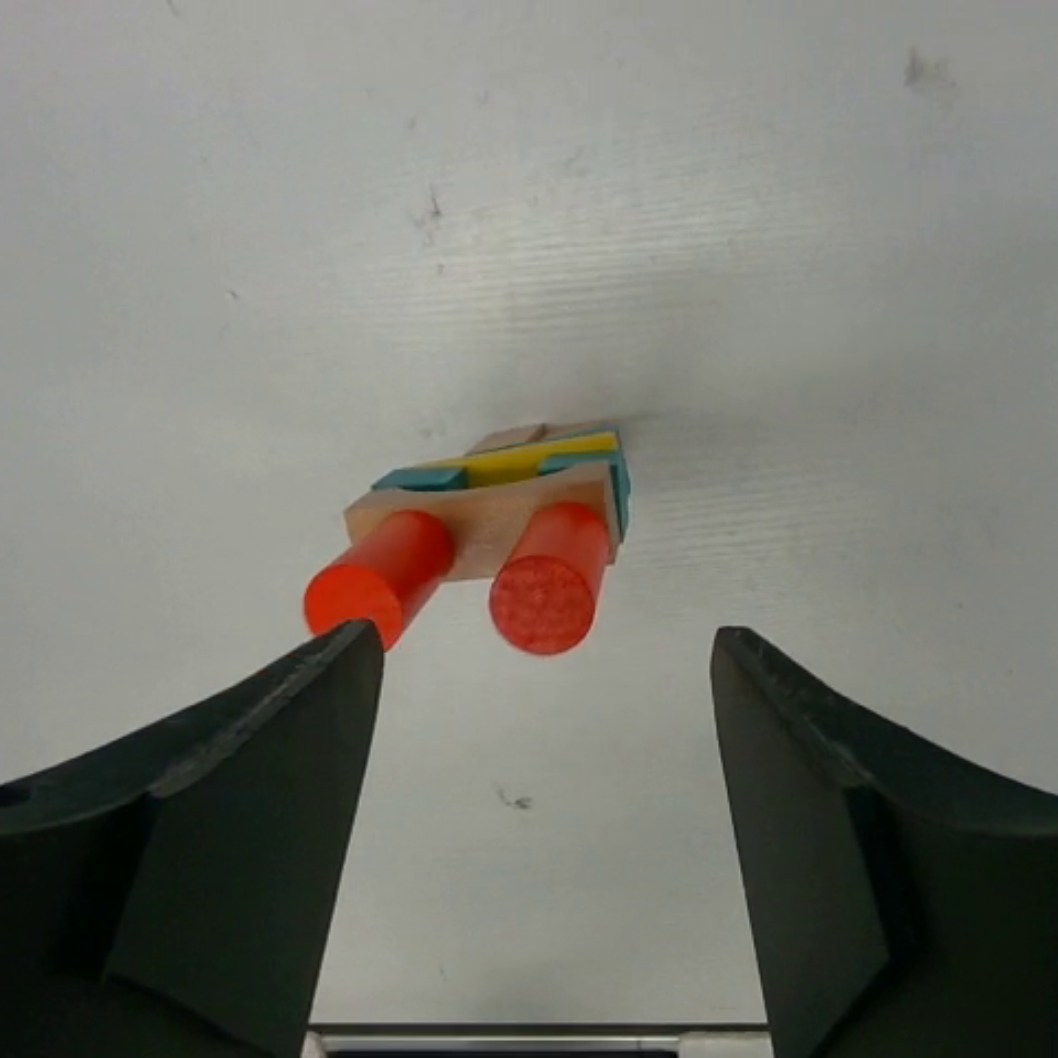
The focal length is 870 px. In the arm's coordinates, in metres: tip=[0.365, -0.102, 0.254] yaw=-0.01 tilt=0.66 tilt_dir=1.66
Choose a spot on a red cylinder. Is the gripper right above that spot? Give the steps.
Red cylinder: pixel (389, 574)
Spot straight below the gripper: (566, 580)
Error right in the picture ≈ -0.042 m
Error up in the picture ≈ -0.002 m
Picture right, in the arm's axes = (cos(yaw), sin(yaw)) = (cos(-0.01), sin(-0.01)) = (1.000, -0.010)
Picture up, in the arm's axes = (-sin(yaw), cos(yaw)) = (0.010, 1.000)
Move = error right × picture right + error up × picture up = -0.042 × (1.000, -0.010) + (-0.002) × (0.010, 1.000) = (-0.042, -0.002) m
Target = tip + move = (0.365, -0.102) + (-0.042, -0.002) = (0.323, -0.104) m
Length of the move = √((-0.042)² + (-0.002)²) = 0.042 m
Lined up (within 0.02 m)? 0.042 ≥ 0.02, so no
